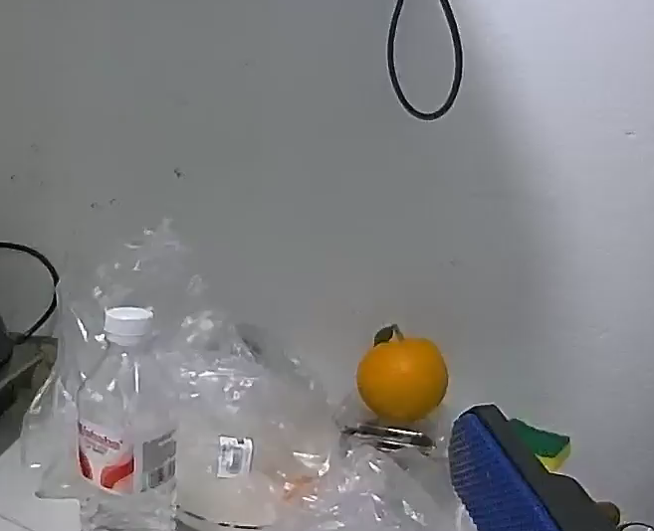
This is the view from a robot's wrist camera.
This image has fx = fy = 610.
> how far point (x=146, y=213) from point (x=71, y=130)
(in cm)
Roughly 14.4 cm in a straight line.
> Give me the range from the camera to point (x=146, y=213). (in cm)
Estimated at 71.2 cm.
> Give me the depth of point (x=50, y=473). (in cm)
Somewhere near 51.0 cm.
> What's the 3D distance point (x=103, y=238) to point (x=196, y=133), in cm?
Best guess: 17.6 cm.
> Tell me the distance from the viewpoint to point (x=196, y=133). (in cm)
Estimated at 69.2 cm.
> depth from camera for point (x=446, y=417)
(in cm)
The depth is 73.5 cm.
> How far back from the lens is point (x=203, y=462), in cm?
The camera is 49.1 cm from point (x=203, y=462).
